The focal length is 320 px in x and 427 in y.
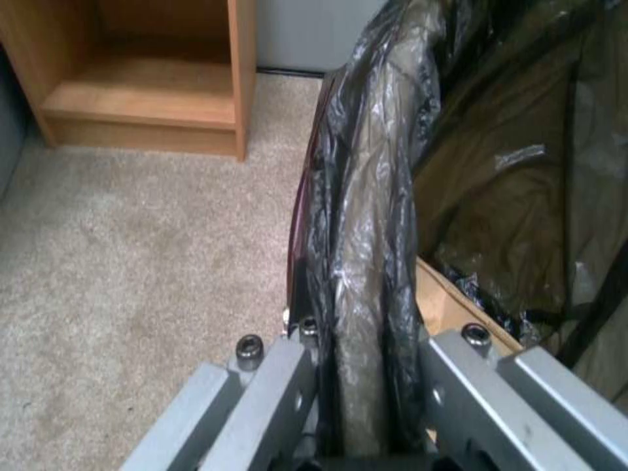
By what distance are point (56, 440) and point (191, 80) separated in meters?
0.565

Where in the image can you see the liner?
(367, 195)

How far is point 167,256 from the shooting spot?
52.8 centimetres

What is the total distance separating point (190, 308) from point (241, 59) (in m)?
0.353

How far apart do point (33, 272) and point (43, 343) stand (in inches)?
4.24

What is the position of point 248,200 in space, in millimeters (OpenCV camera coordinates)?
(-126, -56, 622)

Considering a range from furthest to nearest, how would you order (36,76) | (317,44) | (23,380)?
1. (317,44)
2. (36,76)
3. (23,380)

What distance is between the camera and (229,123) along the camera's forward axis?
645 millimetres

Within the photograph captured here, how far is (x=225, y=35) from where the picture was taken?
2.744ft

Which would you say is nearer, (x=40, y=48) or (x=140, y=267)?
(x=140, y=267)

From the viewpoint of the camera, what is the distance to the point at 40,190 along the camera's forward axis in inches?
22.50

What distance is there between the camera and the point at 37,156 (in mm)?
617

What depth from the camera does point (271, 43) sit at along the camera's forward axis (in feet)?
2.884

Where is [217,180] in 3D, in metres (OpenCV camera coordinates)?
(-0.193, -0.087, 0.642)

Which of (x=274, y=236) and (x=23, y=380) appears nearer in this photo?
(x=23, y=380)

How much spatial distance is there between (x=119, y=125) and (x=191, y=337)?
1.320 feet

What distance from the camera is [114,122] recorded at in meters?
0.642

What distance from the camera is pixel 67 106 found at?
0.620m
